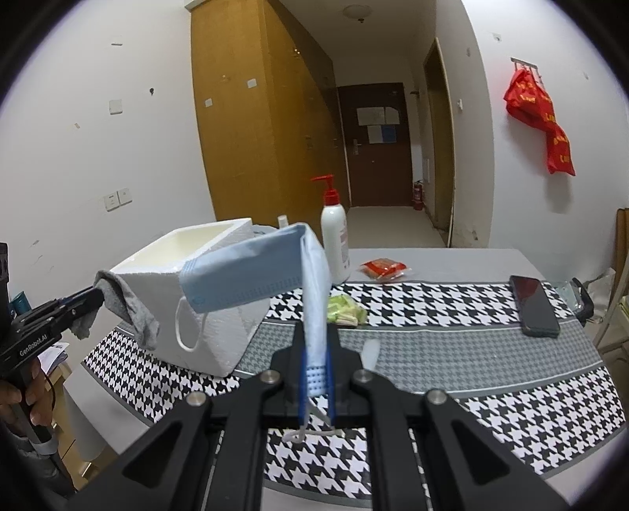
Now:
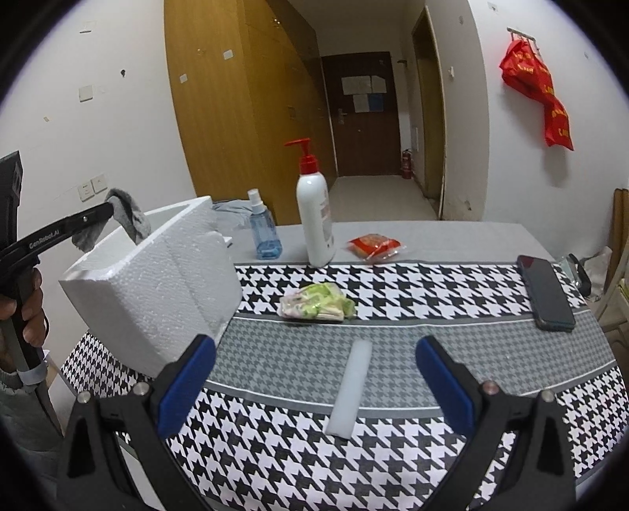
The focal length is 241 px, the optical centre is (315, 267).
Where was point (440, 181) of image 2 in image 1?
[449, 212]
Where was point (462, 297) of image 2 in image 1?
[457, 310]
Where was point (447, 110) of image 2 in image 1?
[457, 142]
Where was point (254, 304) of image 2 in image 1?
[281, 312]
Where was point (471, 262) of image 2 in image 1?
[467, 282]
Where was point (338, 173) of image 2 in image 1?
[351, 203]
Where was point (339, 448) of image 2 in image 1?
hidden
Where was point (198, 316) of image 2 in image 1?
[237, 315]
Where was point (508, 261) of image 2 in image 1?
[501, 281]
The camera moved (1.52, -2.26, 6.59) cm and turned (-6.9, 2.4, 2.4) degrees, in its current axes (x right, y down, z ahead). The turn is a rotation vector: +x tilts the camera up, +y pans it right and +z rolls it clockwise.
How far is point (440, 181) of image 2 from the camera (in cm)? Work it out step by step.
Match in image 1: (449, 212)
Lens distortion: too large to triangulate
Estimated depth ≈ 238.3 cm
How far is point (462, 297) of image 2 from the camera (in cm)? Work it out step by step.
Match in image 1: (457, 310)
Lens distortion: too large to triangulate
Estimated depth ≈ 28.1 cm
